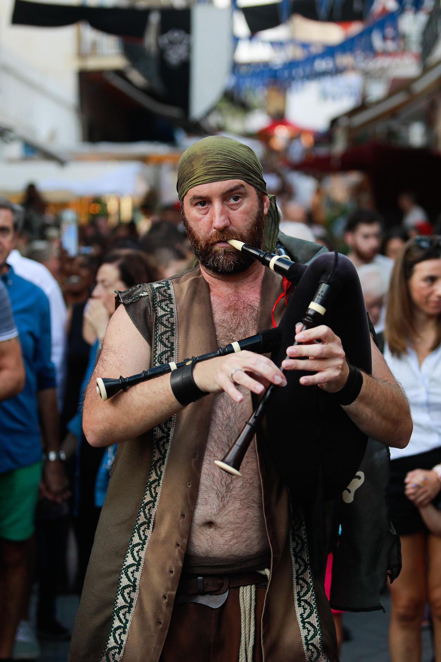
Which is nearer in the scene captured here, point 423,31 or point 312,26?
point 423,31

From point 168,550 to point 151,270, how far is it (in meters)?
2.35

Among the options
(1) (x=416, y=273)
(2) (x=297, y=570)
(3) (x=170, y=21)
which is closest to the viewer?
(2) (x=297, y=570)

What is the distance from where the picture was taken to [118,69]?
20.5 metres

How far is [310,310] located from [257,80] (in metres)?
15.7

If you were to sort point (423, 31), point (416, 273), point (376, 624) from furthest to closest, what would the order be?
point (423, 31) > point (376, 624) > point (416, 273)

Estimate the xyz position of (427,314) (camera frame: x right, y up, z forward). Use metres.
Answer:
(1.03, 0.08, 4.02)

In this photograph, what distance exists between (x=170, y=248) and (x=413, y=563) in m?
2.80

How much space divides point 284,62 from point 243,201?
14.4 m

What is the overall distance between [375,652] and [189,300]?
3198 millimetres

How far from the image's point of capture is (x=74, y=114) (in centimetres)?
2084

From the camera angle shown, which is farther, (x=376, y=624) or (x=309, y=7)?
(x=309, y=7)

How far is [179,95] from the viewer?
10.4 m

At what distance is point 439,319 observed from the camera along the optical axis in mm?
4051

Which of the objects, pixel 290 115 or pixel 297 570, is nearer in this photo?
pixel 297 570

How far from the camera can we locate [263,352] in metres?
2.18

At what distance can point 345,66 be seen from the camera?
15.1 metres

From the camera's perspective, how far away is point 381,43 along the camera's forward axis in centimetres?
1325

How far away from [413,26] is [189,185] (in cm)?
1849

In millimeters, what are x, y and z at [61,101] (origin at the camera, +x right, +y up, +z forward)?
(-3827, 5525, 19545)

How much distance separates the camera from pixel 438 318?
4051mm

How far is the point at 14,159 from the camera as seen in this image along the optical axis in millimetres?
15394

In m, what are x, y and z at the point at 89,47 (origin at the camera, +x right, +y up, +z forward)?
(-3.32, 7.20, 20.67)
